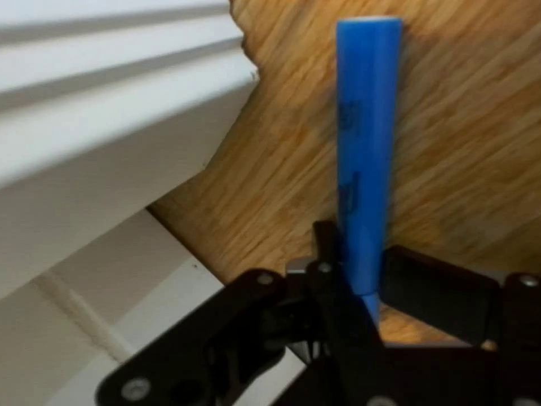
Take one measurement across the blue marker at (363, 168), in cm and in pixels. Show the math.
Actual size ≈ 1.8 cm
Opposite edges: (337, 167), (391, 171)
Size in pixels = √((391 - 337)² + (171 - 167)²) = 54 px
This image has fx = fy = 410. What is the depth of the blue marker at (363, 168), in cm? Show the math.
Distance = focal length × actual size / size in pixels = 410 × 1.8 / 54 = 13.7 cm
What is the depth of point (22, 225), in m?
0.09
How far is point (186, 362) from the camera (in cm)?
8.8
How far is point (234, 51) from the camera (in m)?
0.14
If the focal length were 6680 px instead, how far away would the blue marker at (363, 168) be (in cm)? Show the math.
Distance = focal length × actual size / size in pixels = 6680 × 1.8 / 54 = 222.7 cm
